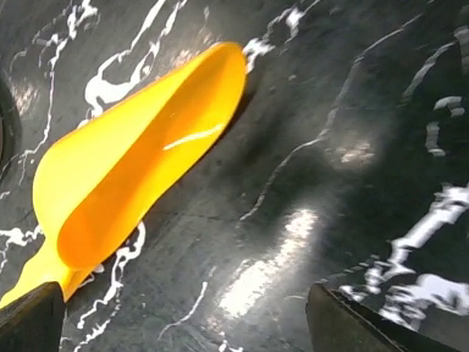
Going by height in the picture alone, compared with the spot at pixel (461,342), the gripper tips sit higher.
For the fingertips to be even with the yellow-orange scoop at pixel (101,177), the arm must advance 0.05m.
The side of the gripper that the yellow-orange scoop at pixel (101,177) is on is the left.
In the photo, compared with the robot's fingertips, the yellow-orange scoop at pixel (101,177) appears higher.
